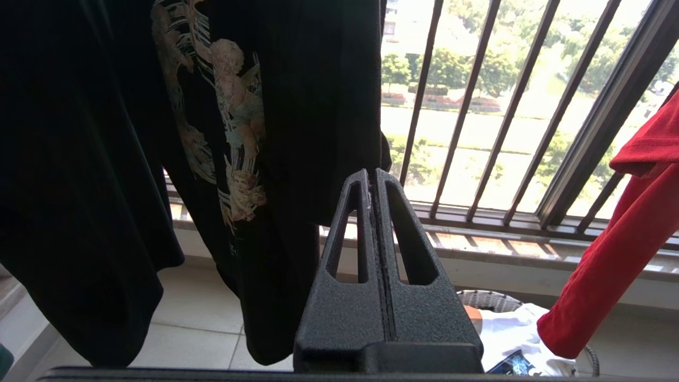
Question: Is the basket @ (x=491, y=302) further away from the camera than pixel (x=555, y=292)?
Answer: no

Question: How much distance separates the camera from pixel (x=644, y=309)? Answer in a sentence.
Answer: The picture puts pixel (x=644, y=309) at a depth of 4.3 ft.

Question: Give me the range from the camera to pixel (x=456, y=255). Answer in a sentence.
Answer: The camera sees pixel (x=456, y=255) at a depth of 4.0 ft.

